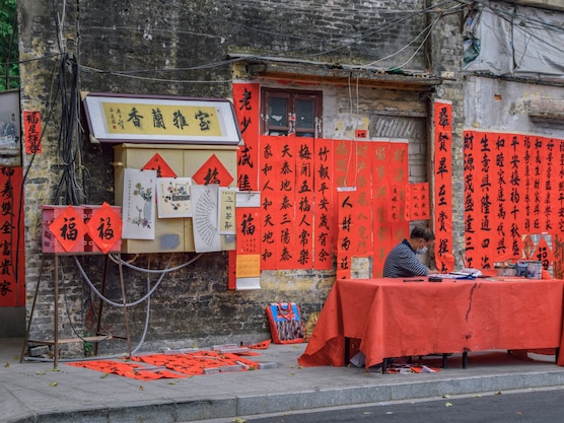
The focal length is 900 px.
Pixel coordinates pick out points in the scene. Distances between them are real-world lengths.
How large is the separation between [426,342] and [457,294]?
643 millimetres

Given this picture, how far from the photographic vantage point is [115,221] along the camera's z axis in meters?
10.6

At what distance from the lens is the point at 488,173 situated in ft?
47.1

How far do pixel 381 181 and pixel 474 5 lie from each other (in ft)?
10.8

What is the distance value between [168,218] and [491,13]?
6.58 meters

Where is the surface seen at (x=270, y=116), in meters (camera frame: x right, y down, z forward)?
(-0.16, -1.33, 12.52)

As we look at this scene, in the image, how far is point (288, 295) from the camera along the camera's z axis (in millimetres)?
12703

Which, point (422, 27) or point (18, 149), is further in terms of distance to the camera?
point (422, 27)

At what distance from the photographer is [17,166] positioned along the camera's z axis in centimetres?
1153

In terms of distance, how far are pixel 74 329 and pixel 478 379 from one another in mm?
4893

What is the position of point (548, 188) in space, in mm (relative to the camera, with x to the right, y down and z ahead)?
(4513, -395, 15225)

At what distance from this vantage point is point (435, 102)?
44.8 feet

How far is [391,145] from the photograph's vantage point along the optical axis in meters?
13.4

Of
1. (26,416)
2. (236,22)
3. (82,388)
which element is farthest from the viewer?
(236,22)

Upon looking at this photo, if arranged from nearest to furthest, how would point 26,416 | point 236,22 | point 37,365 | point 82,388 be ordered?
point 26,416, point 82,388, point 37,365, point 236,22

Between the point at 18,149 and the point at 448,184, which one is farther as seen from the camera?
the point at 448,184

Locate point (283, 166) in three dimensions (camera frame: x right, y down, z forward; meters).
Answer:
(0.02, -0.62, 12.55)

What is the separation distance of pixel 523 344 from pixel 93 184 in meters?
5.58

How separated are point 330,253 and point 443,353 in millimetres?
3366

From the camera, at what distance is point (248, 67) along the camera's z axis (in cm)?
1224

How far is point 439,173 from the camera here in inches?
538

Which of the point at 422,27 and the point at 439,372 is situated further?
the point at 422,27

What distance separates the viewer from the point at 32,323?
10.9 meters
